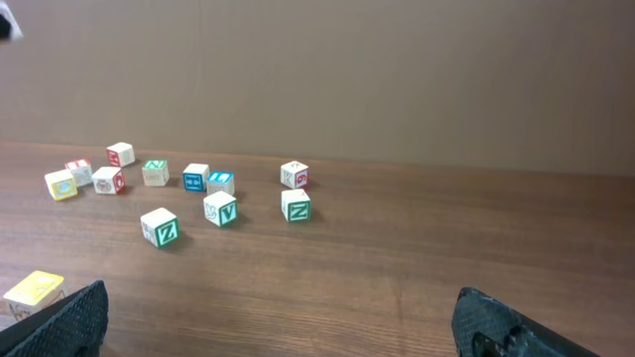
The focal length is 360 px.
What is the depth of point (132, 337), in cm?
30.2
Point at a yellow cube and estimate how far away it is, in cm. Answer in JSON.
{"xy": [39, 291], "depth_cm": 27.3}
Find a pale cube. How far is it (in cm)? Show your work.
Location: (159, 222)
Opposite edges: (153, 211), (168, 244)
Size in pixels = √((168 - 153)² + (244 - 211)²) = 36 px
Physical size ≈ 4.1 cm
Depth = focal length × physical size / size in pixels = 360 × 4.1 / 36 = 41.0 cm
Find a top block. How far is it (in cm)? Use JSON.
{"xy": [295, 171], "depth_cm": 52.4}
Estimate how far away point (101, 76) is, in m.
0.62
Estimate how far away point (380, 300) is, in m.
0.34
